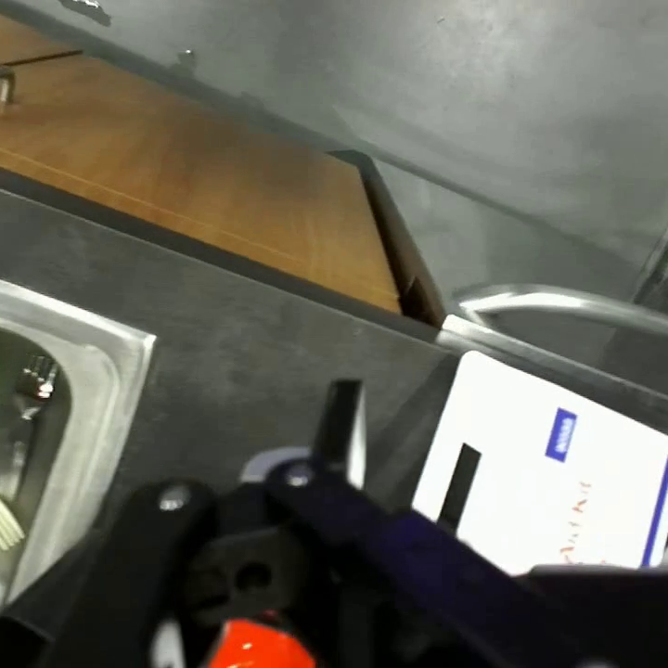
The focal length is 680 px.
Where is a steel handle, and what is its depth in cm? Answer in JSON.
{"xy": [0, 72], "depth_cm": 63.5}
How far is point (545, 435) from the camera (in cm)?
48.0
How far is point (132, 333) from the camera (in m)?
0.45
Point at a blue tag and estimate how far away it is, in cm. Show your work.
Location: (564, 418)
Edge pixels: (554, 458), (568, 411)
Size in pixels = √((568 − 554)² + (458 − 411)²) = 49 px
Physical size ≈ 3.5 cm
Distance = focal length × physical size ÷ size in pixels = 680 × 3.5 ÷ 49 = 48.6 cm
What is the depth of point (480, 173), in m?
1.32
